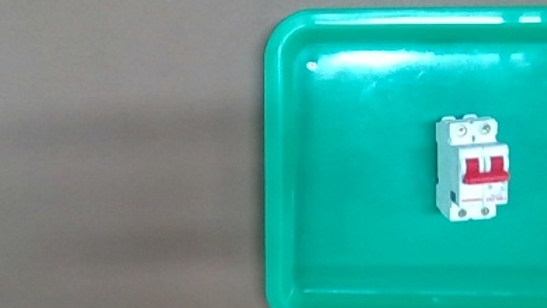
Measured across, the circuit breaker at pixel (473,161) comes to 5 cm.
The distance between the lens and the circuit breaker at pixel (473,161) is 39 cm.
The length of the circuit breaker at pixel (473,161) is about 8 cm.
